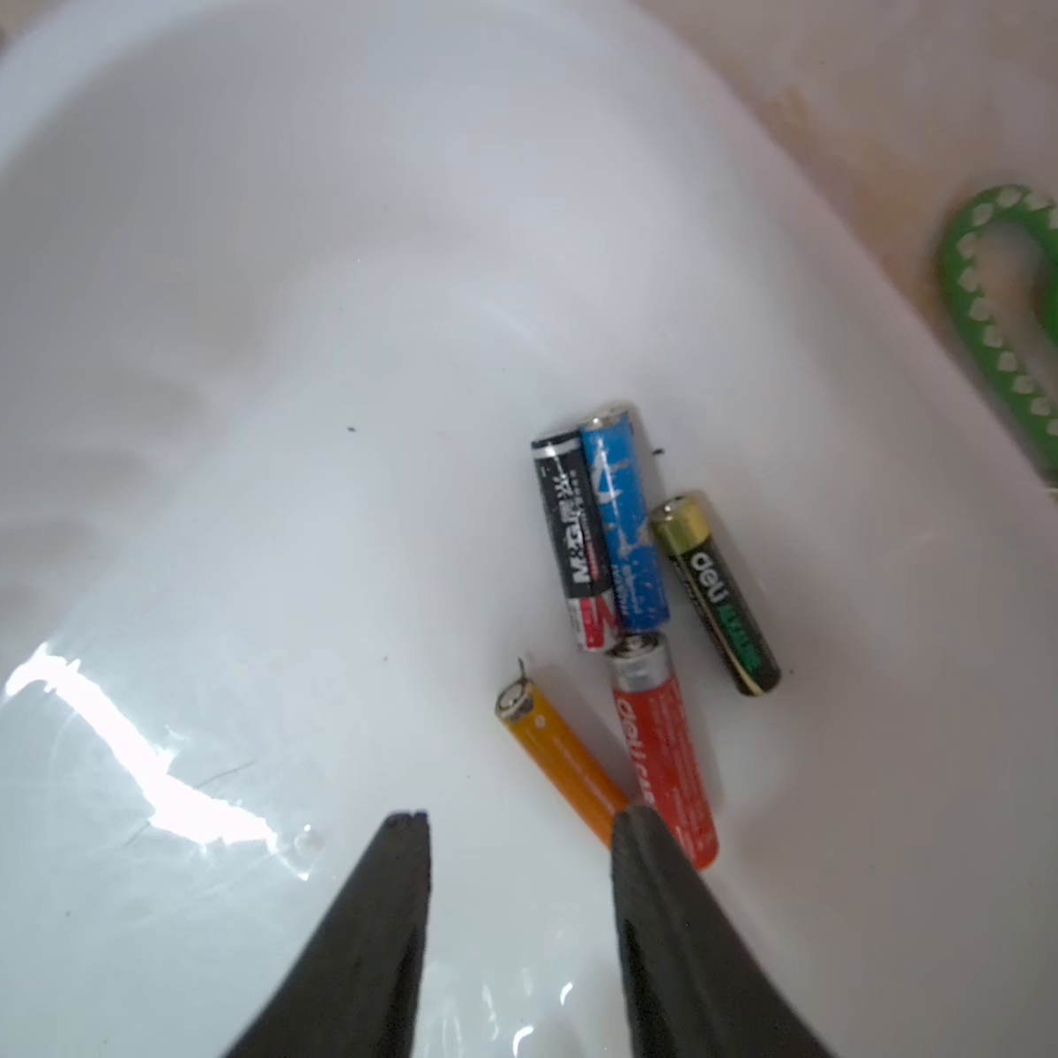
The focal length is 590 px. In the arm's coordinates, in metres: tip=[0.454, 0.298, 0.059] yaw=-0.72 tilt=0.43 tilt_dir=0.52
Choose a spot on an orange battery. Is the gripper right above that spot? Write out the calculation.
Orange battery: pixel (529, 718)
Spot straight below the gripper: (493, 754)
Offset right in the image ≈ 0.006 m
Offset up in the image ≈ 0.010 m
Image right, in the arm's axes = (cos(yaw), sin(yaw)) = (cos(-0.72), sin(-0.72)) = (0.752, -0.659)
Image up, in the arm's axes = (-sin(yaw), cos(yaw)) = (0.659, 0.752)
Move = offset right * image right + offset up * image up = 0.006 * (0.752, -0.659) + 0.010 * (0.659, 0.752) = (0.011, 0.004) m
New position = tip + move = (0.454, 0.298) + (0.011, 0.004) = (0.465, 0.302) m
Distance to move = sqrt(0.011^2 + 0.004^2) = 0.012 m
Lined up (within 0.02 m)? 0.012 < 0.02, so yes
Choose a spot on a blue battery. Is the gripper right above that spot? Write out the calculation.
Blue battery: pixel (641, 597)
Spot straight below the gripper: (493, 754)
Offset right in the image ≈ 0.029 m
Offset up in the image ≈ 0.034 m
Image right, in the arm's axes = (cos(yaw), sin(yaw)) = (cos(-0.72), sin(-0.72)) = (0.752, -0.659)
Image up, in the arm's axes = (-sin(yaw), cos(yaw)) = (0.659, 0.752)
Move = offset right * image right + offset up * image up = 0.029 * (0.752, -0.659) + 0.034 * (0.659, 0.752) = (0.044, 0.006) m
New position = tip + move = (0.454, 0.298) + (0.044, 0.006) = (0.498, 0.304) m
Distance to move = sqrt(0.044^2 + 0.006^2) = 0.044 m
Lined up (within 0.02 m)? 0.044 >= 0.02, so no
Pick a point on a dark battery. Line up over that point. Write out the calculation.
Dark battery: pixel (558, 453)
Spot straight below the gripper: (493, 754)
Offset right in the image ≈ 0.012 m
Offset up in the image ≈ 0.061 m
Image right, in the arm's axes = (cos(yaw), sin(yaw)) = (cos(-0.72), sin(-0.72)) = (0.752, -0.659)
Image up, in the arm's axes = (-sin(yaw), cos(yaw)) = (0.659, 0.752)
Move = offset right * image right + offset up * image up = 0.012 * (0.752, -0.659) + 0.061 * (0.659, 0.752) = (0.049, 0.038) m
New position = tip + move = (0.454, 0.298) + (0.049, 0.038) = (0.503, 0.336) m
Distance to move = sqrt(0.049^2 + 0.038^2) = 0.062 m
Already lined up (within 0.02 m)? 0.062 >= 0.02, so no
